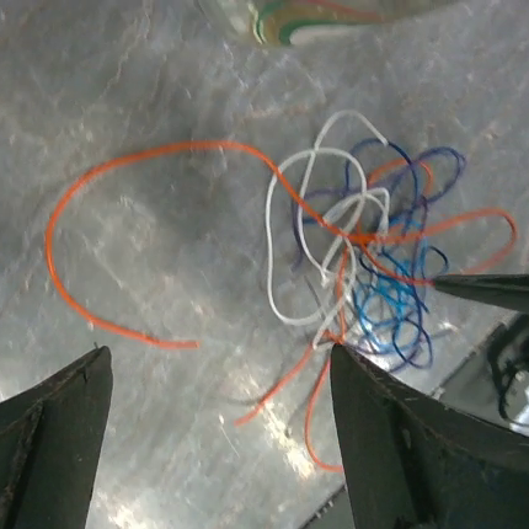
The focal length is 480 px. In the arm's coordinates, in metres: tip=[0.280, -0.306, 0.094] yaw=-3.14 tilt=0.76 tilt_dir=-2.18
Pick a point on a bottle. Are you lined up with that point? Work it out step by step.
Bottle: pixel (258, 21)
Going straight down, the gripper lands at: (130, 295)
Error right in the image: about 0.040 m
Error up in the image: about 0.109 m
Image right, in the arm's axes = (cos(yaw), sin(yaw)) = (cos(-3.14), sin(-3.14)) = (-1.000, -0.002)
Image up, in the arm's axes = (-sin(yaw), cos(yaw)) = (0.002, -1.000)
Move = error right * image right + error up * image up = 0.040 * (-1.000, -0.002) + 0.109 * (0.002, -1.000) = (-0.040, -0.109) m
New position = tip + move = (0.280, -0.306) + (-0.040, -0.109) = (0.240, -0.415) m
Length of the move = sqrt((-0.040)^2 + (-0.109)^2) = 0.116 m
Lined up (within 0.02 m)? 0.116 >= 0.02, so no
